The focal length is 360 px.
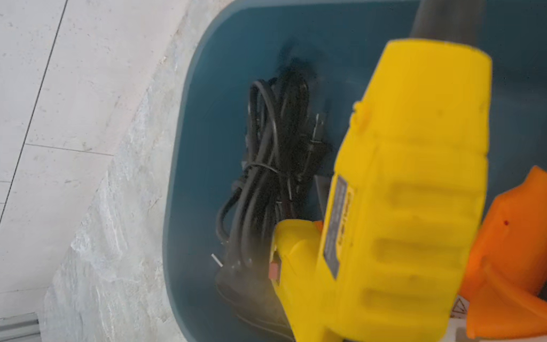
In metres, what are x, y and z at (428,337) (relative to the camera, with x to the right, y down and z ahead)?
(0.029, 0.029, 0.060)

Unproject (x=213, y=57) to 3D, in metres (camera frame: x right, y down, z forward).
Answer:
(-0.028, -0.054, 0.203)

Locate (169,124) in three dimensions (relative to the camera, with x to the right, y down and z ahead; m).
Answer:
(-0.095, -0.039, 0.384)

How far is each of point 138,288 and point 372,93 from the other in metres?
0.42

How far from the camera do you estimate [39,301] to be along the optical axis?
686mm

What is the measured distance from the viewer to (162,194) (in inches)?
15.37

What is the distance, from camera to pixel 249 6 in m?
0.17

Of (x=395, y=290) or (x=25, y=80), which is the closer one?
(x=395, y=290)

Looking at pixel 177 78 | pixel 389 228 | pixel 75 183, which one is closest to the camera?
pixel 389 228

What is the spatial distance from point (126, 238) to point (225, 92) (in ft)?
0.97

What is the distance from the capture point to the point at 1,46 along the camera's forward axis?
37.0 centimetres

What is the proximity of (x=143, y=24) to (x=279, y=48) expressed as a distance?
226 millimetres

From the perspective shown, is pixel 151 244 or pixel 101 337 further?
pixel 101 337

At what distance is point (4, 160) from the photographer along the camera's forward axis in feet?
1.49

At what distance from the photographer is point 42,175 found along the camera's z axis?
1.581ft

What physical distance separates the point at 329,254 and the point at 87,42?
378mm

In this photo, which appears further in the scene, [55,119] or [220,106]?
[55,119]

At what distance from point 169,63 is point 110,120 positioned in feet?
0.36

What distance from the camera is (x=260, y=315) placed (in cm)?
19.6

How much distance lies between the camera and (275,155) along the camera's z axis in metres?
0.20

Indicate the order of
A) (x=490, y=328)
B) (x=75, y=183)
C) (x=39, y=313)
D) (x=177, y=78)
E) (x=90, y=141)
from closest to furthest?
(x=490, y=328) → (x=177, y=78) → (x=90, y=141) → (x=75, y=183) → (x=39, y=313)

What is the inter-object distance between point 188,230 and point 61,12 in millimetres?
235

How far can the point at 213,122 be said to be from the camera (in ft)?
0.73
